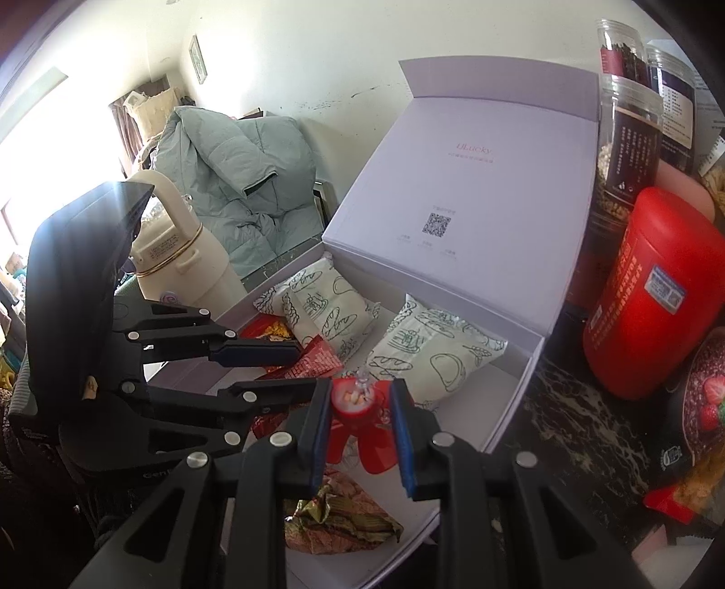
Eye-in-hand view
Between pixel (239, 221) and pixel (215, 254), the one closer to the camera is pixel (215, 254).
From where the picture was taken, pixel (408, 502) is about 5.9 in away.
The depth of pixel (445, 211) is 8.2 in.
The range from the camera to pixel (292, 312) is 8.9 in.
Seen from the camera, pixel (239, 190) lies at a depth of 25.6 in.
